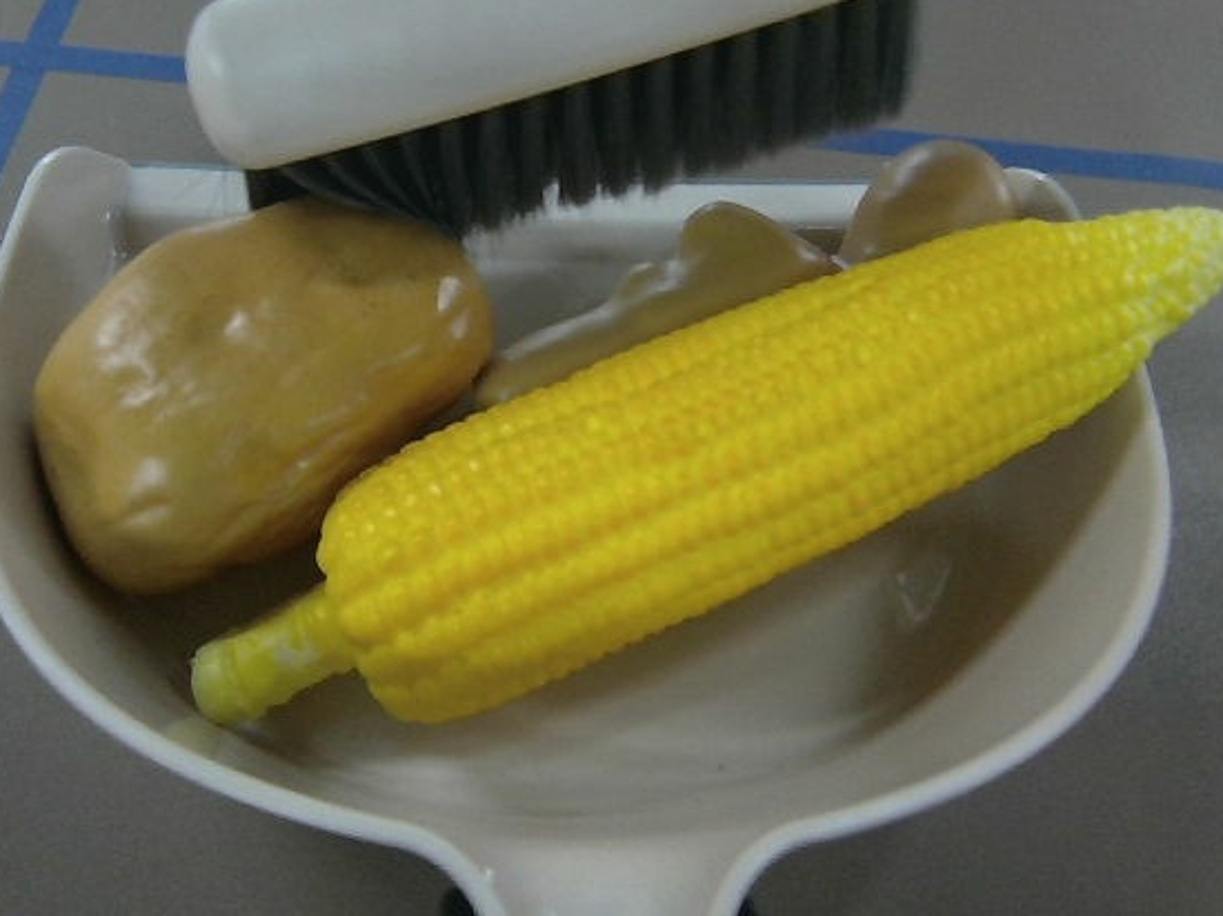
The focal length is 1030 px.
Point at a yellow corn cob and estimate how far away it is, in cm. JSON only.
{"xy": [766, 447], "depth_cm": 17.1}
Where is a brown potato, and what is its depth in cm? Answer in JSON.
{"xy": [256, 385], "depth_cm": 18.3}
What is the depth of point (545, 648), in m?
0.170
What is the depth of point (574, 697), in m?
0.199
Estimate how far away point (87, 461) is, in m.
0.180
